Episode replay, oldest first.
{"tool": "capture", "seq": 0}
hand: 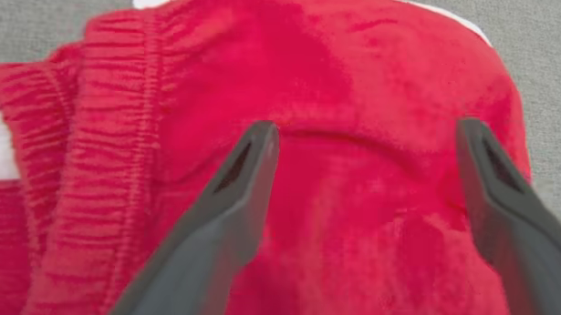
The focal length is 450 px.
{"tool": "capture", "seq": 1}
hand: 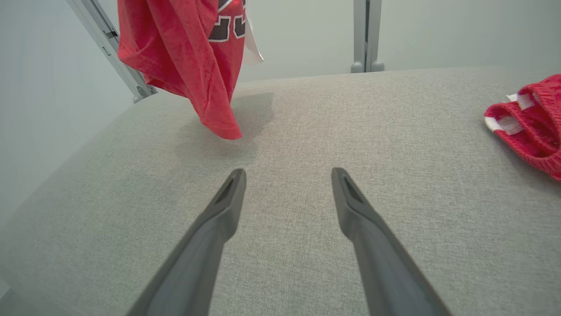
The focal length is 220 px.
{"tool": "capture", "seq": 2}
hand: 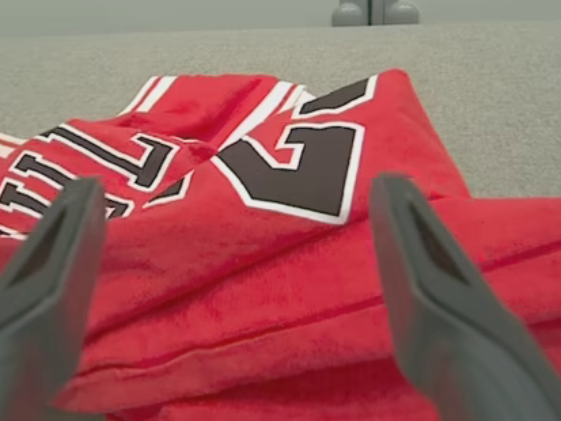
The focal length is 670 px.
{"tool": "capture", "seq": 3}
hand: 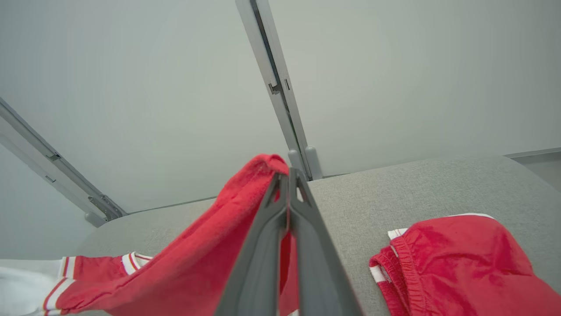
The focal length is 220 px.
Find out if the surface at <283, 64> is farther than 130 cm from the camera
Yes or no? No.
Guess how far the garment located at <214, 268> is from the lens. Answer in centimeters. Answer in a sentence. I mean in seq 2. The depth of the garment located at <214, 268> is 21.6 cm.
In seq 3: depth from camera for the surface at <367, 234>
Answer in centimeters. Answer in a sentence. As far as I can tell, the surface at <367, 234> is 34.9 cm from the camera.
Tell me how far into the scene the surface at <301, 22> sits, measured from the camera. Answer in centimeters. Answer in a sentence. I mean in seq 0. From where the picture was taken, the surface at <301, 22> is about 13.7 cm away.
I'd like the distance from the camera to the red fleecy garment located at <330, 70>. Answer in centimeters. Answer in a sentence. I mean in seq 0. As far as I can tell, the red fleecy garment located at <330, 70> is 13.7 cm from the camera.
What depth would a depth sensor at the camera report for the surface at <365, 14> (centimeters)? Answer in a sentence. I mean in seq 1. From the lens, the surface at <365, 14> is about 64.1 cm away.
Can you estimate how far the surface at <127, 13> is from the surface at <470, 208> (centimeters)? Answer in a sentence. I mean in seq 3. The surface at <470, 208> and the surface at <127, 13> are 93.0 cm apart.
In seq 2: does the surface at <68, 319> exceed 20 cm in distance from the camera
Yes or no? No.
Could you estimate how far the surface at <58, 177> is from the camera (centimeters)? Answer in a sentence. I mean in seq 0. Seen from the camera, the surface at <58, 177> lies at a depth of 13.0 cm.
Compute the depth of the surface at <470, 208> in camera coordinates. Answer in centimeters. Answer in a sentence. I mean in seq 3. The surface at <470, 208> is at a depth of 33.7 cm.
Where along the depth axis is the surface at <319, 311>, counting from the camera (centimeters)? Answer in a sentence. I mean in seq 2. The picture puts the surface at <319, 311> at a depth of 20.5 cm.
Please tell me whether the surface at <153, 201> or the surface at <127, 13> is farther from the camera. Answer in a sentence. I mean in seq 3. Between the surface at <153, 201> and the surface at <127, 13>, the greater distance from the camera belongs to the surface at <153, 201>.
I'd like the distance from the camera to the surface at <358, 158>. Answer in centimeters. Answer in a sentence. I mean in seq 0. In camera coordinates, the surface at <358, 158> has a depth of 14.1 cm.
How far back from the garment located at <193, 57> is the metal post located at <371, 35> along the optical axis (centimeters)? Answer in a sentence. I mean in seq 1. The depth gap between the garment located at <193, 57> and the farther metal post located at <371, 35> is 46.4 cm.
